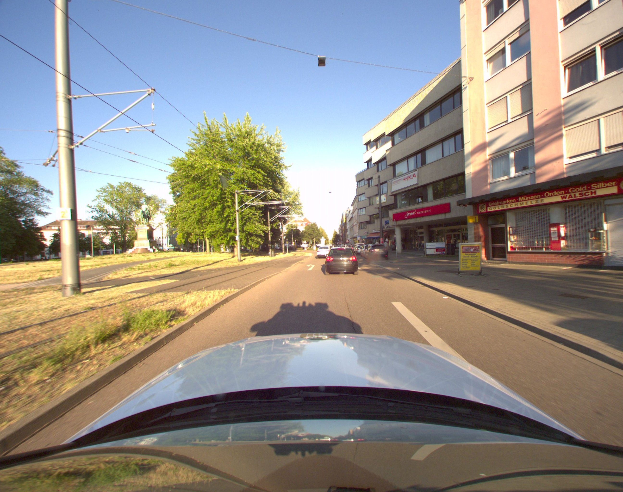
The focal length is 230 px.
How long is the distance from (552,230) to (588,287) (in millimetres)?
5526

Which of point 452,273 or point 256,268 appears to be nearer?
point 452,273

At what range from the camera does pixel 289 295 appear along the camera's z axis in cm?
743

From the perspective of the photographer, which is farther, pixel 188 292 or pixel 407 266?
pixel 407 266

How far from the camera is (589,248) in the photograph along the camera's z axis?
33.4 feet

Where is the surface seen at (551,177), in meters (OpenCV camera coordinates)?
(11.06, -3.12, 10.91)

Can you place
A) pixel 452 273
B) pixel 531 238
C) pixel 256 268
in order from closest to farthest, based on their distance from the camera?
pixel 452 273 < pixel 531 238 < pixel 256 268

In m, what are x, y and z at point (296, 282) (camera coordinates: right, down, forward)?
(-0.83, 1.63, 10.27)

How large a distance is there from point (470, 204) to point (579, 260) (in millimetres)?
5638

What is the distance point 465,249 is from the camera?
10.0 m

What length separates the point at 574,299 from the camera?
228 inches

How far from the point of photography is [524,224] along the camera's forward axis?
12474 millimetres

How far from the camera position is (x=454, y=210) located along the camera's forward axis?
71.8 feet

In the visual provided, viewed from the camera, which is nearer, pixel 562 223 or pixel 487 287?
pixel 487 287

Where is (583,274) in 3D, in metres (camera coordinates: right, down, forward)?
(10.06, 1.10, 8.76)

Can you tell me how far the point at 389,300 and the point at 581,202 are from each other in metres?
10.9

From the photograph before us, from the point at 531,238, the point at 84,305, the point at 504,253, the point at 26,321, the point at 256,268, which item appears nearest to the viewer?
the point at 26,321

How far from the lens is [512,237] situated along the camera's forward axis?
12625 mm

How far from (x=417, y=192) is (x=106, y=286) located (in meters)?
31.2

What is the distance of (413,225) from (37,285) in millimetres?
34270

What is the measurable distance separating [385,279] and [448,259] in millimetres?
10623

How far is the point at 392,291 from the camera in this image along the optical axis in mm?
7505

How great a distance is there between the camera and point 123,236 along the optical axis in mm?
68776
